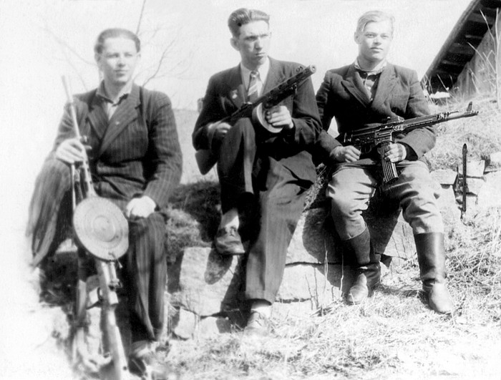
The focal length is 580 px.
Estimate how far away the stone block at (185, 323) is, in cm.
389.5
